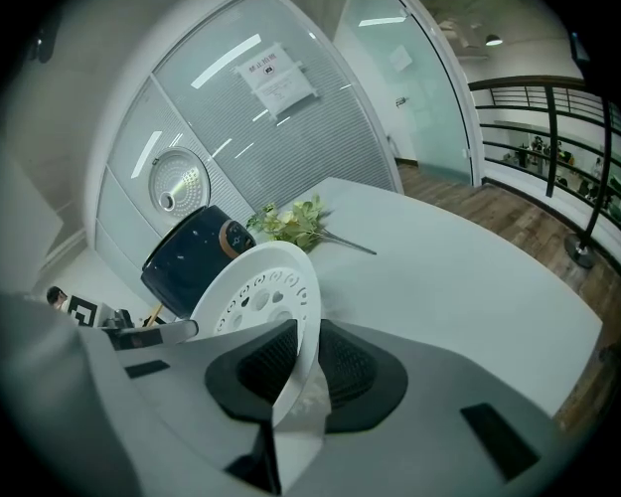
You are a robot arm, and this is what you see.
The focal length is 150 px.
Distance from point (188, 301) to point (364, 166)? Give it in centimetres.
That's roughly 119.7 centimetres.
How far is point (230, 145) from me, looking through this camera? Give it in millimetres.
Looks like 827 millimetres.
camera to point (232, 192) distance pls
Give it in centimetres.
About 101.1 centimetres.
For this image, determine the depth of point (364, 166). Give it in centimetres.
About 97.3 centimetres.
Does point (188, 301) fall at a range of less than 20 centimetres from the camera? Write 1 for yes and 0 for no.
0
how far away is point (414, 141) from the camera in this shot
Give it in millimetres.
About 1472 millimetres.
